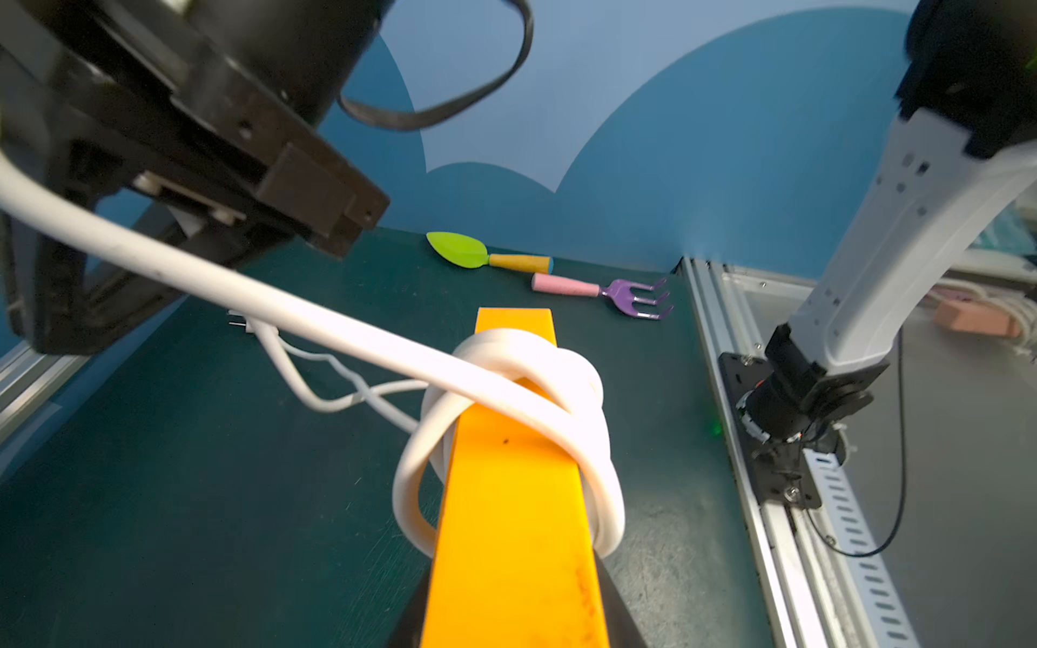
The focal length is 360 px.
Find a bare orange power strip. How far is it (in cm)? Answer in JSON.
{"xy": [513, 590], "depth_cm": 6.9}
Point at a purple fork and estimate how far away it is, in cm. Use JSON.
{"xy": [545, 282], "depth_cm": 52.0}
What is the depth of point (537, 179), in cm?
55.9
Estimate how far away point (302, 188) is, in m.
0.09
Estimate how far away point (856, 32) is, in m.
0.41
